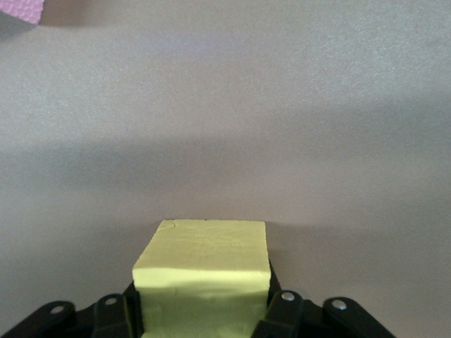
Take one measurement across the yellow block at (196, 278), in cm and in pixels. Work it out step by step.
Real size ≈ 5.7 cm
Edge pixels: (133, 278), (269, 278)
Size in pixels = 269 − 133 = 136 px
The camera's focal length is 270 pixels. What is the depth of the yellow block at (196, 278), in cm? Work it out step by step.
Depth = focal length × real size ÷ size in pixels = 270 × 5.7 ÷ 136 = 11.3 cm
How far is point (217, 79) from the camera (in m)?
0.153
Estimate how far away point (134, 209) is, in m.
0.174
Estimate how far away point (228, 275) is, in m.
0.111
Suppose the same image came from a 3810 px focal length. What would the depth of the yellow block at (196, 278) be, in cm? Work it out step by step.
Depth = focal length × real size ÷ size in pixels = 3810 × 5.7 ÷ 136 = 159.7 cm
